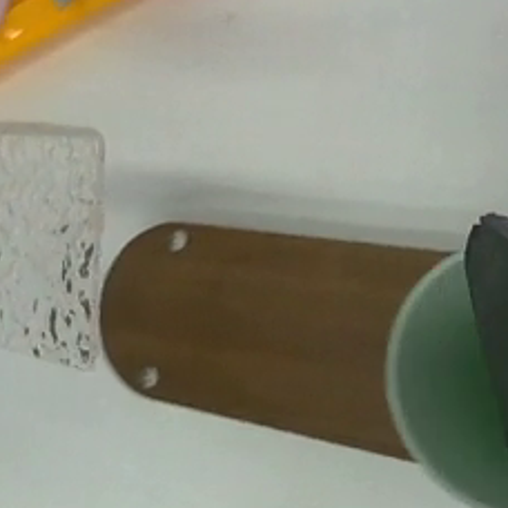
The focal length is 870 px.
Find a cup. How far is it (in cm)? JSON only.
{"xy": [437, 377], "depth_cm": 31.1}
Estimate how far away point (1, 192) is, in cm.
30.0
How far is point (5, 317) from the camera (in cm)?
30.4
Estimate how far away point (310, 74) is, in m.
0.516
